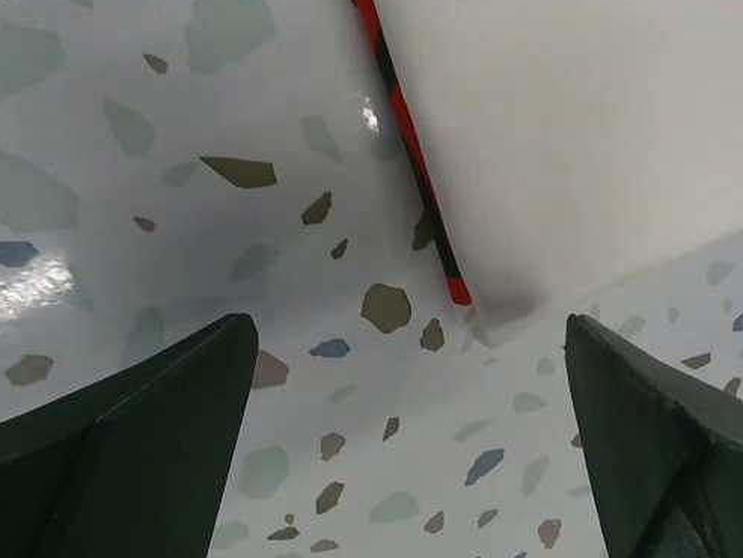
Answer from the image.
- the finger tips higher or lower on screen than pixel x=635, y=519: higher
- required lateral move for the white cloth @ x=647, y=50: right
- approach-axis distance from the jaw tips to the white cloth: 2.5 in
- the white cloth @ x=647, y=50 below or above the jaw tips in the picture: above
